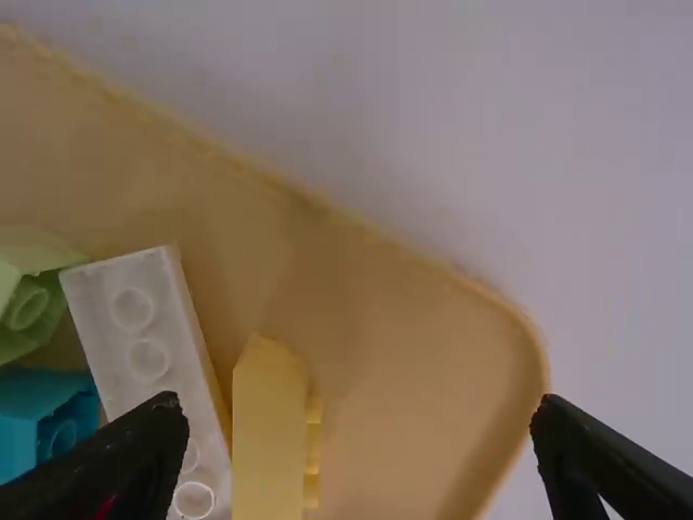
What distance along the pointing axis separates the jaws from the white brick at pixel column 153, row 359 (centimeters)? 3.1 centimeters
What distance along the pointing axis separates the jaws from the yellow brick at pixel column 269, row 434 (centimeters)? 1.1 centimeters
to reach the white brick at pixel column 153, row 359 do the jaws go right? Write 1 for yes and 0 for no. 0
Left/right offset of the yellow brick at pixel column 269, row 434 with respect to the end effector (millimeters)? Left by 24 millimeters
